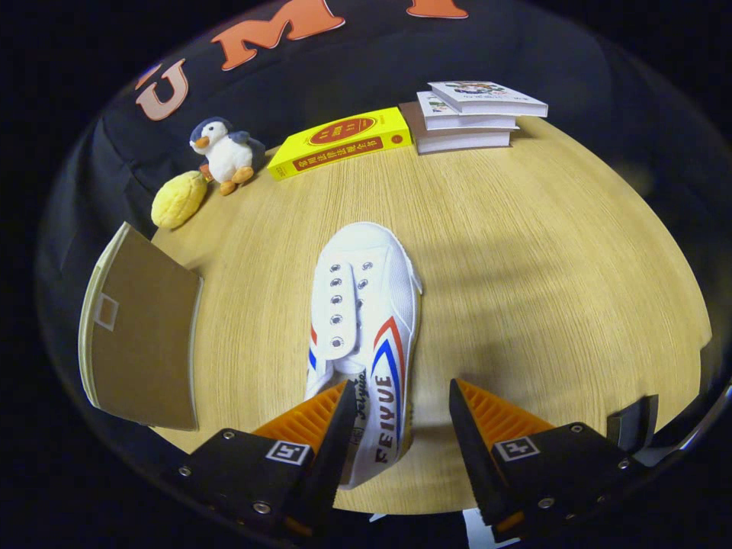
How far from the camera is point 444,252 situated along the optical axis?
23.4cm

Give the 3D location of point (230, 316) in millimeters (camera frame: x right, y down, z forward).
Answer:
(-172, 58, 280)

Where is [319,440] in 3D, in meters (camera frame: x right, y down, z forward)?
(-0.022, 0.078, 0.081)

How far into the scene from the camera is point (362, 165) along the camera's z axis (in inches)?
14.38

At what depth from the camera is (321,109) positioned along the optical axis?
536mm

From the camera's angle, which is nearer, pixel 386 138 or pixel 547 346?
pixel 547 346

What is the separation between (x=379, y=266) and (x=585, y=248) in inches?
8.37

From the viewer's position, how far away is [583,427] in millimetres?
49

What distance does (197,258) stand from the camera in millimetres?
389

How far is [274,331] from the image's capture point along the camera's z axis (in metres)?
0.246

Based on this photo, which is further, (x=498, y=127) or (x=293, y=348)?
(x=498, y=127)

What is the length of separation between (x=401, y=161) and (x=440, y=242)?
0.626 feet

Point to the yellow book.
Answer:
[339,142]

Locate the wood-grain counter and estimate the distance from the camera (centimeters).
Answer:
(551,290), 17.8 centimeters

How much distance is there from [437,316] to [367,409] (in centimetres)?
10.8

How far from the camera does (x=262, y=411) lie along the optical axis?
0.199 m

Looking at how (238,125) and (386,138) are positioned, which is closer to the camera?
(386,138)

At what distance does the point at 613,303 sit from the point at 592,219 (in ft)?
0.398

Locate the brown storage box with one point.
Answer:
(139, 336)

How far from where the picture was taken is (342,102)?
20.28 inches
